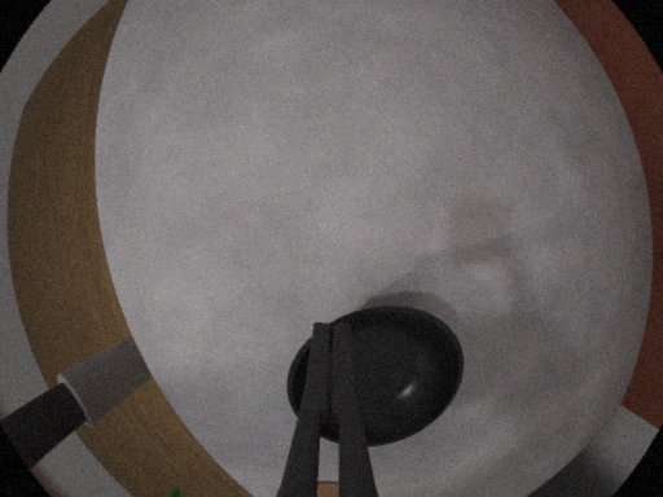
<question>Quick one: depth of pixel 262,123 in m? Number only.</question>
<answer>0.125</answer>
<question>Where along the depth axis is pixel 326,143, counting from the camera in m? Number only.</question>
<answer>0.126</answer>
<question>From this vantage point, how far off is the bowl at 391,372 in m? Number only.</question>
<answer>0.129</answer>
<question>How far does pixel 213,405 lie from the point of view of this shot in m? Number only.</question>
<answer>0.137</answer>
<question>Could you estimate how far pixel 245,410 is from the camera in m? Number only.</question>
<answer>0.136</answer>
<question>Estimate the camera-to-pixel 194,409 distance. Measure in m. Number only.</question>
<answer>0.137</answer>
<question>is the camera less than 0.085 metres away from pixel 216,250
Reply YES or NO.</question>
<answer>NO.</answer>
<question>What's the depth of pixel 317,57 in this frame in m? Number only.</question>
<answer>0.122</answer>
